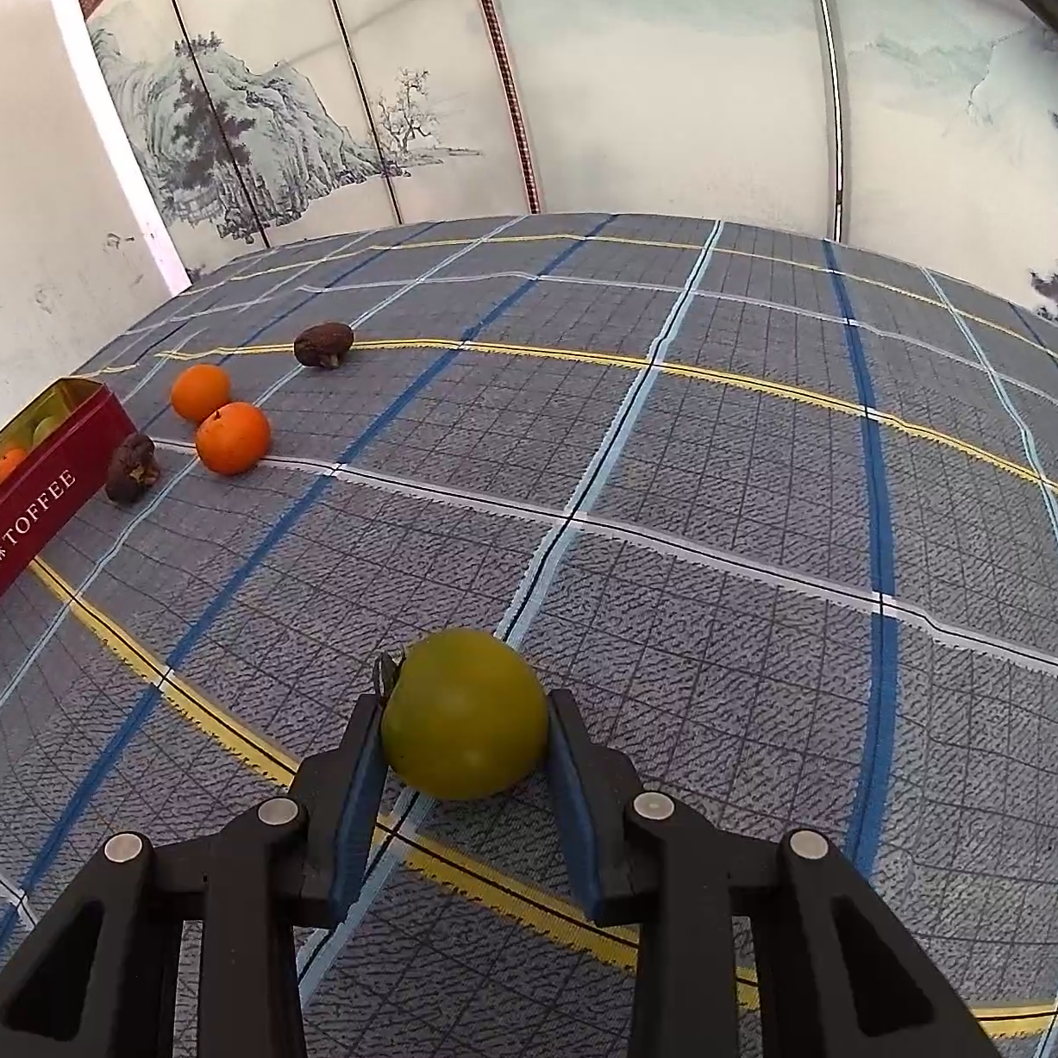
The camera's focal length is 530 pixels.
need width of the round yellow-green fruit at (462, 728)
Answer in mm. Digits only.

33

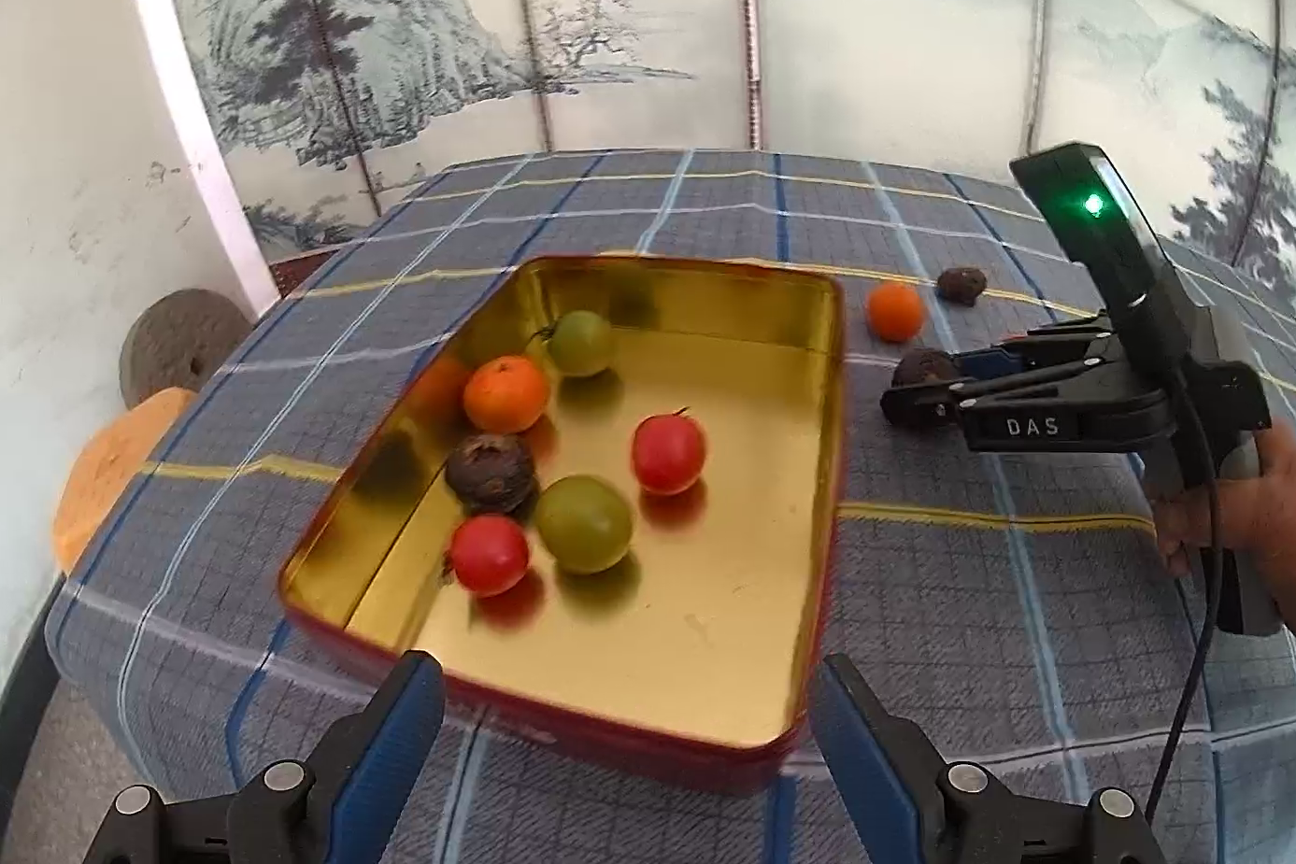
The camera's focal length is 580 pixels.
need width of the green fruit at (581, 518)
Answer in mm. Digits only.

33

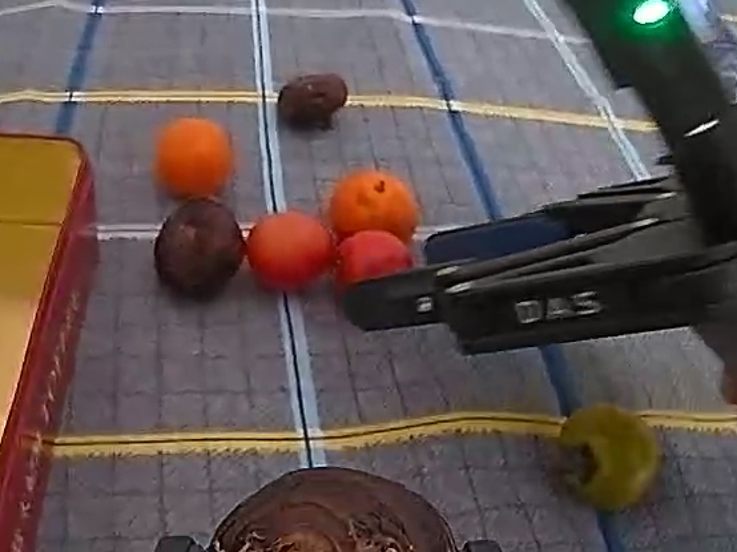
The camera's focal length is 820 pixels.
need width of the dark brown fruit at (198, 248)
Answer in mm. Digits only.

35

